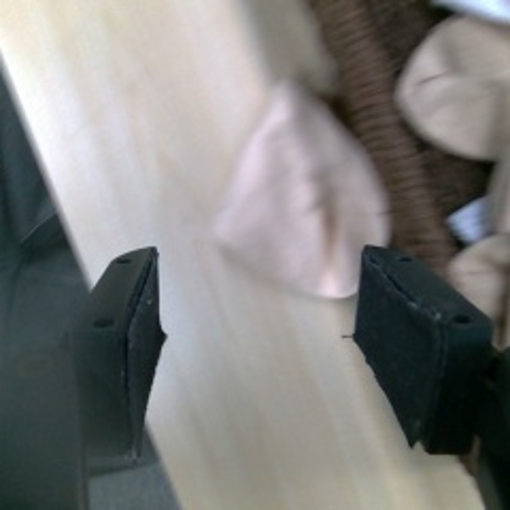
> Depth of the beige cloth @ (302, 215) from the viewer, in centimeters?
~25.1 cm
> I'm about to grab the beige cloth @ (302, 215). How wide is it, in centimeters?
~8.6 cm
